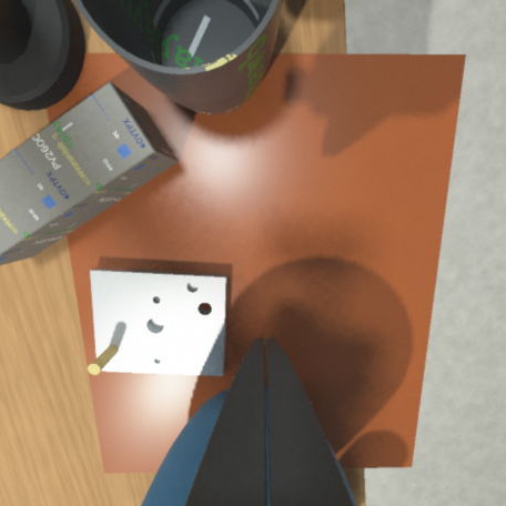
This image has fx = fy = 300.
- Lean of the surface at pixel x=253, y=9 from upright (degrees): 10
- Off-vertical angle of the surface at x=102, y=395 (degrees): 90
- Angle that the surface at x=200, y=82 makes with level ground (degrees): 89
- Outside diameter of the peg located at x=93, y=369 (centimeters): 0.9
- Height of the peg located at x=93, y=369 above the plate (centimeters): 2.9
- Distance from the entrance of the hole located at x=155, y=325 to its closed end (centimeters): 0.7
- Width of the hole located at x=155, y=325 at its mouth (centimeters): 1.4
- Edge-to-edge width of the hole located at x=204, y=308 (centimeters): 1.2
